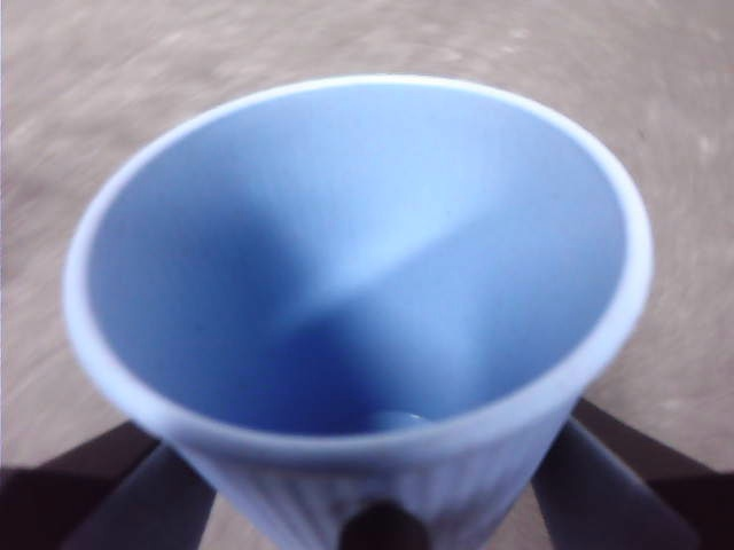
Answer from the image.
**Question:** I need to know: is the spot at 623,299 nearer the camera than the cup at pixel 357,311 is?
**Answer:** yes

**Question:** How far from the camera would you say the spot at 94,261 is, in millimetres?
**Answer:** 75 mm from the camera.

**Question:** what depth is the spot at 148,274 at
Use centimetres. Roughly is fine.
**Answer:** Looks like 9 cm.

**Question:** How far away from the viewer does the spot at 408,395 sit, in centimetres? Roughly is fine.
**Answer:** That's 15 cm.

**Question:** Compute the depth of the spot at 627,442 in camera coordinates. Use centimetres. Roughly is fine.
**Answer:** Roughly 9 cm from the viewpoint.

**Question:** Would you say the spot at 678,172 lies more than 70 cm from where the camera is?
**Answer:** no

